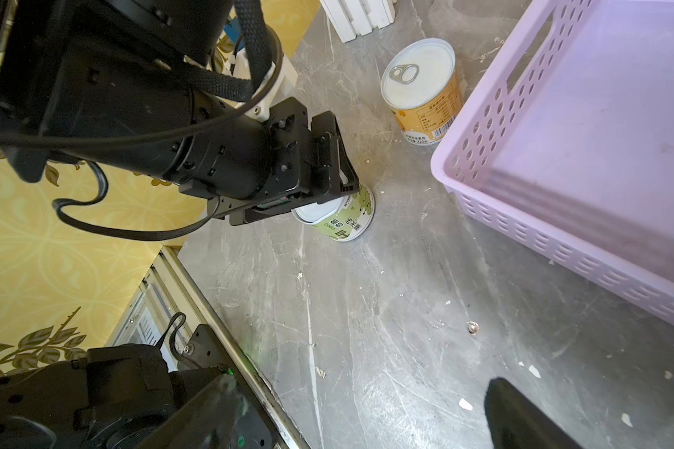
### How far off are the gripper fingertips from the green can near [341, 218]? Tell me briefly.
Close to 0.198 m.

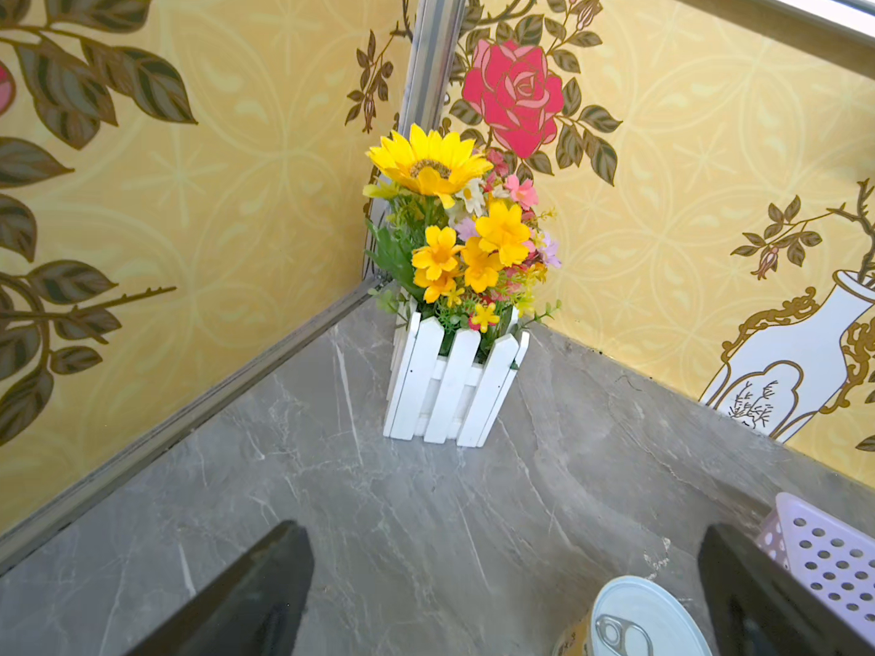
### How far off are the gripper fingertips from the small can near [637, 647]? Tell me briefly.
Close to 0.193 m.

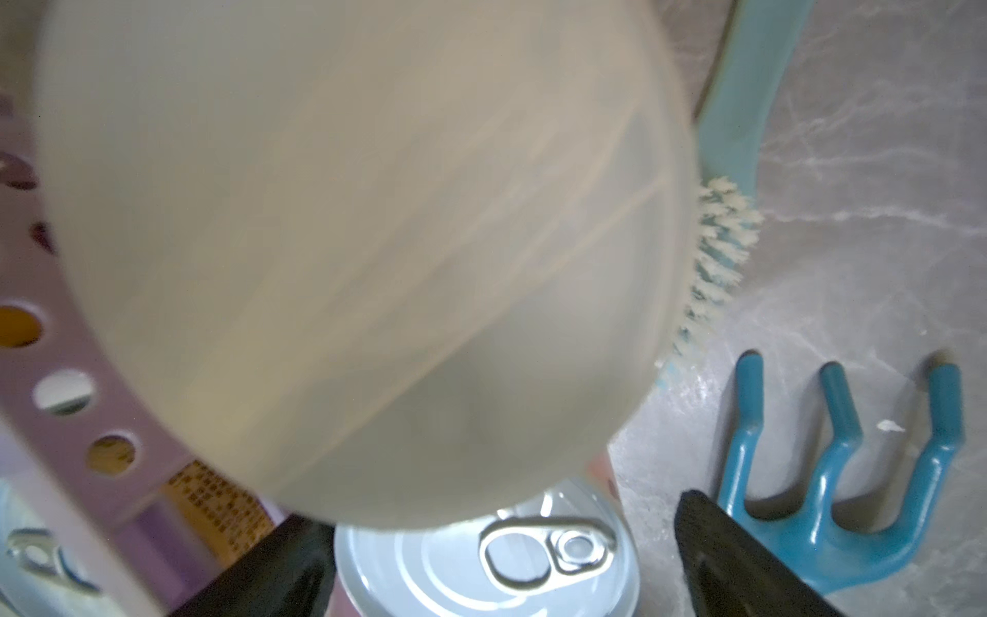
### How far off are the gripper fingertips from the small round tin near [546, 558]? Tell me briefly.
Close to 0.015 m.

